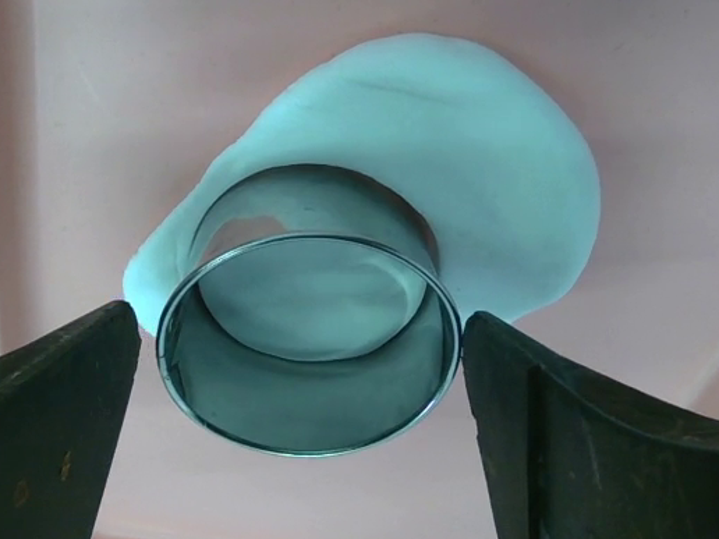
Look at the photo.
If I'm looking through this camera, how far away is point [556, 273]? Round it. about 16 centimetres
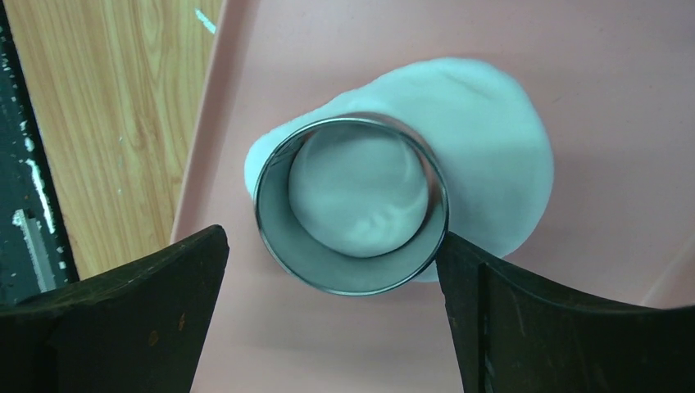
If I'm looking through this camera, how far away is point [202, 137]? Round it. about 17 centimetres
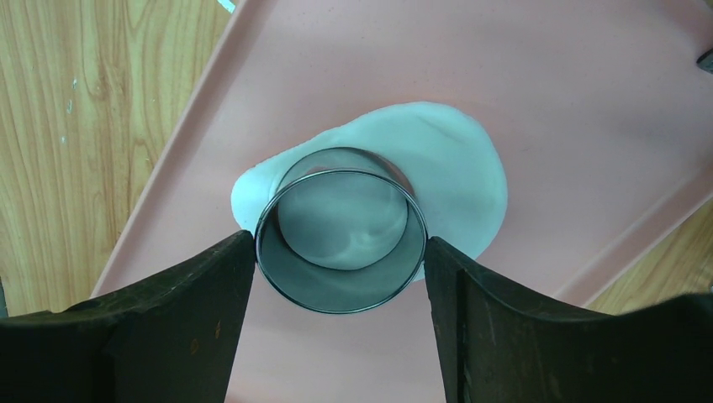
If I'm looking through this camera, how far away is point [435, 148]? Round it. about 16 centimetres
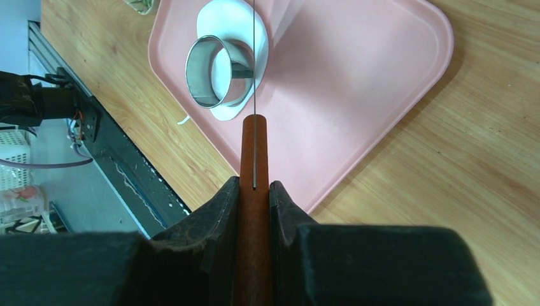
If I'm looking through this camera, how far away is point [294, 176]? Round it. about 27 centimetres
